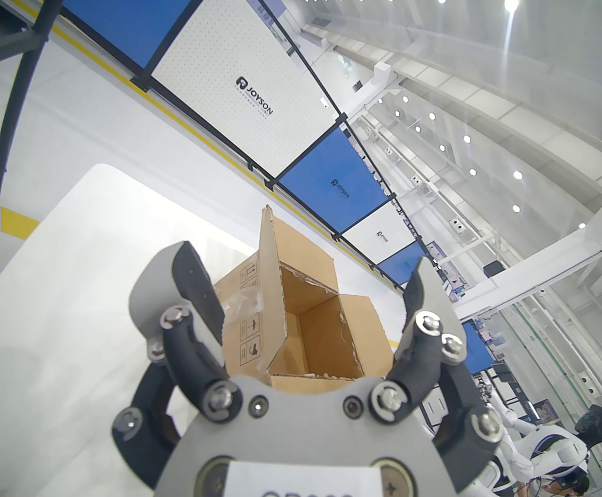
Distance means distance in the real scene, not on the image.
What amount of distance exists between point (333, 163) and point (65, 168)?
229.9 cm

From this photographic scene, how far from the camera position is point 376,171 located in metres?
2.815

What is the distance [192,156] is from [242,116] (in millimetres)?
665

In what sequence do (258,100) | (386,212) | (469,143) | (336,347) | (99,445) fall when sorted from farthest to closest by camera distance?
(469,143), (386,212), (258,100), (336,347), (99,445)

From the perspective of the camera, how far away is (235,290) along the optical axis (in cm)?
41.7

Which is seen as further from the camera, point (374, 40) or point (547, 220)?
point (374, 40)

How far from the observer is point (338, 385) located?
40.9 cm

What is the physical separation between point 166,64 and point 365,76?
512.6cm

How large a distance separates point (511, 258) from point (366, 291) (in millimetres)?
4762

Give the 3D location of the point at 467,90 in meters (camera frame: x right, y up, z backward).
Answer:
(3.568, 3.491, -4.660)

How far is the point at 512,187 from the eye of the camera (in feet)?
16.176

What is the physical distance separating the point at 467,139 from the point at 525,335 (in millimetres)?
5541

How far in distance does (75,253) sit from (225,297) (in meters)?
0.250

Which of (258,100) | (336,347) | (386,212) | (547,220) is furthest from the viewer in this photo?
(547,220)

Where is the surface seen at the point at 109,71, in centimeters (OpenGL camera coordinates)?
(-147.2, 132.1, -153.5)

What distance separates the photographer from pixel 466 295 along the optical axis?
543.0 cm

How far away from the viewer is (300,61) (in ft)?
6.229

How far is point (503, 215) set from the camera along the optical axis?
5571 mm

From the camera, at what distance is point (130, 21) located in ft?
4.783

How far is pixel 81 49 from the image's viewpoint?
1.407 m

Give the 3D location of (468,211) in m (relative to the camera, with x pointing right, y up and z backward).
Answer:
(4.490, 1.022, -6.062)

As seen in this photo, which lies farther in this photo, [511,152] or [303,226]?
[511,152]
